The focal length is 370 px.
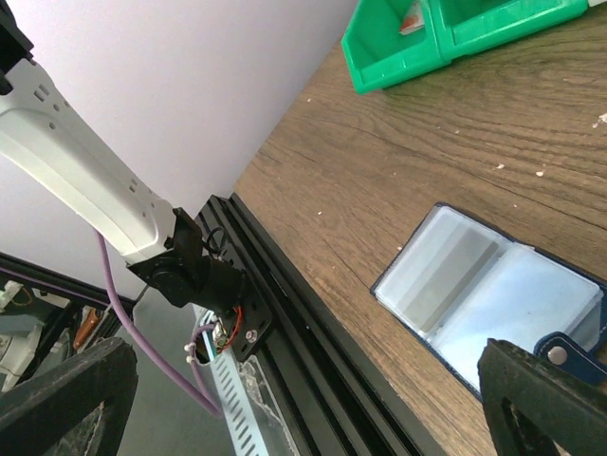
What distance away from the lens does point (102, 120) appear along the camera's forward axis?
62.0 cm

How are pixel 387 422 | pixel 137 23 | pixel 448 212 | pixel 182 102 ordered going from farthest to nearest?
pixel 182 102 > pixel 137 23 > pixel 448 212 > pixel 387 422

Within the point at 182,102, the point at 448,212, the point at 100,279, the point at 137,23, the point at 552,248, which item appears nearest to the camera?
the point at 552,248

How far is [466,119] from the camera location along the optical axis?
360 millimetres

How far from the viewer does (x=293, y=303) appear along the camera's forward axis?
0.424 m

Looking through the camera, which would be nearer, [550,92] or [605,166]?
[605,166]

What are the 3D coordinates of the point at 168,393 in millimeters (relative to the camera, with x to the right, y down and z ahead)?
(-188, 233, 517)

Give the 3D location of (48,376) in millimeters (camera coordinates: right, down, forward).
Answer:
(-48, 28, 69)

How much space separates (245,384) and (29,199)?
515 mm

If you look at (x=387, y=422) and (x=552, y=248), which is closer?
(x=552, y=248)

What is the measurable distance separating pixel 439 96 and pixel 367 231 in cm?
16.9

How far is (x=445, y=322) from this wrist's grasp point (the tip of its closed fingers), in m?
0.207

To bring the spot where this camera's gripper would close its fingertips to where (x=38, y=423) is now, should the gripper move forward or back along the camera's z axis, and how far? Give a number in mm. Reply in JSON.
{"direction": "back", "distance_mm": 33}

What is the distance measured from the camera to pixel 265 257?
50.7cm

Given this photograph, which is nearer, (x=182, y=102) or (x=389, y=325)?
(x=389, y=325)

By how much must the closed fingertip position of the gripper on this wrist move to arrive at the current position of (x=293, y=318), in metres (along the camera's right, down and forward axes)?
(-0.011, 0.066, 0.315)

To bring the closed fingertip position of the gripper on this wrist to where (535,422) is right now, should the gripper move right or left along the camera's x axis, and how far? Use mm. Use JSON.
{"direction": "right", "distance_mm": 45}

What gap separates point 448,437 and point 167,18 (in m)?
0.675

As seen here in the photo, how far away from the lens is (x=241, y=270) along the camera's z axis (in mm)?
496

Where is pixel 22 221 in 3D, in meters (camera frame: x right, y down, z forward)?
(-0.489, -0.011, 0.641)

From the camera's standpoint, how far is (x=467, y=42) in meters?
0.363

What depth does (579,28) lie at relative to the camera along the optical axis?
0.316 m

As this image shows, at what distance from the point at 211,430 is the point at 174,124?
1.658 feet

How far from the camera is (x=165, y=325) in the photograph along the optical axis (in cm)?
63.2

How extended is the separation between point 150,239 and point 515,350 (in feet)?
1.175

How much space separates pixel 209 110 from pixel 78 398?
67.4cm

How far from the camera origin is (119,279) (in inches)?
30.07
